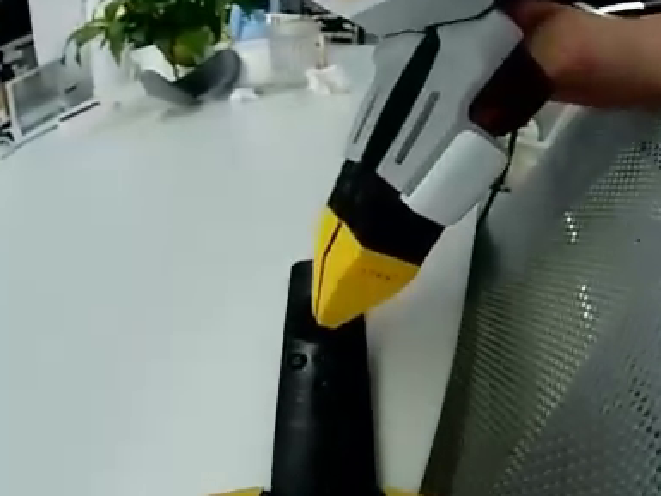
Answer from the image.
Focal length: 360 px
[INFO] depth reading for point <589, 253>: 0.134 m
[INFO] less depth (point <23, 316> vs point <263, 414>): Point <263, 414>
[INFO] dist point <23, 316> to point <182, 191>: 0.171 m
[INFO] closer to viewer point <145, 314> vs point <182, 191>: Point <145, 314>
